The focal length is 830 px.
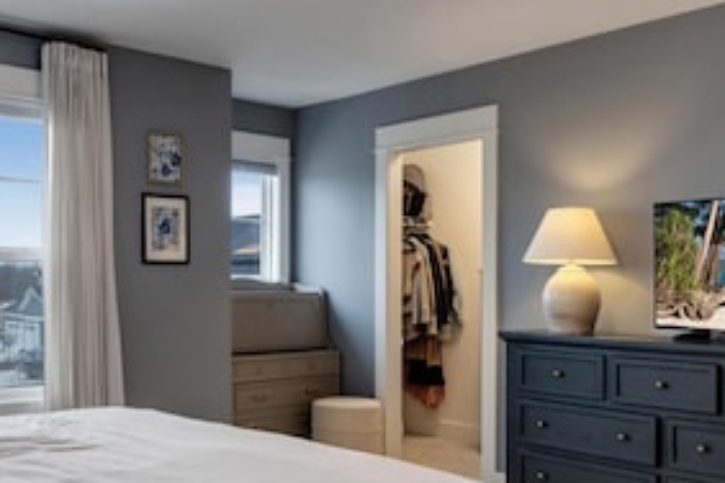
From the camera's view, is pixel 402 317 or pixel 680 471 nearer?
pixel 680 471

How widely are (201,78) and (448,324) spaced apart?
9.40 ft

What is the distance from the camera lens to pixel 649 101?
426cm

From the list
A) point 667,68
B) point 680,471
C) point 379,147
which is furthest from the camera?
point 379,147

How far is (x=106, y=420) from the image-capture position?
7.94ft

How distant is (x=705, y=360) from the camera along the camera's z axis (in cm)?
352

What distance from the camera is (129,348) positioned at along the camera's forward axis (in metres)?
4.12

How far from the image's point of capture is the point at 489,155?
480 centimetres

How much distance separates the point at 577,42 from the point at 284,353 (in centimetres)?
242

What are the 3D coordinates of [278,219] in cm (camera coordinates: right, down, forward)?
(-60, -15, 581)

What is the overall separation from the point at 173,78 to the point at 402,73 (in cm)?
135

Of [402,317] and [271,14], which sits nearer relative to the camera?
[271,14]

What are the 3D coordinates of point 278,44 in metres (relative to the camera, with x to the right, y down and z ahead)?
(-0.45, -0.99, 4.34)

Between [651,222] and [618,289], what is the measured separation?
348 mm

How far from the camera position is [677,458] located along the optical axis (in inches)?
141

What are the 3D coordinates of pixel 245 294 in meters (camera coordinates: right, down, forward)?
(-0.76, 0.34, 5.23)

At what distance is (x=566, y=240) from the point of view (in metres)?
4.14

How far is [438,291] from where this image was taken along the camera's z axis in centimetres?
628

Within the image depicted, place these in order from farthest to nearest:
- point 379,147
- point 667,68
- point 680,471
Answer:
point 379,147, point 667,68, point 680,471

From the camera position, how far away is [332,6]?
380 cm

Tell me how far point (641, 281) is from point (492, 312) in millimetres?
805

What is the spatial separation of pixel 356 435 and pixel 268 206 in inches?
69.9

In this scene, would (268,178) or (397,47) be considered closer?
(397,47)
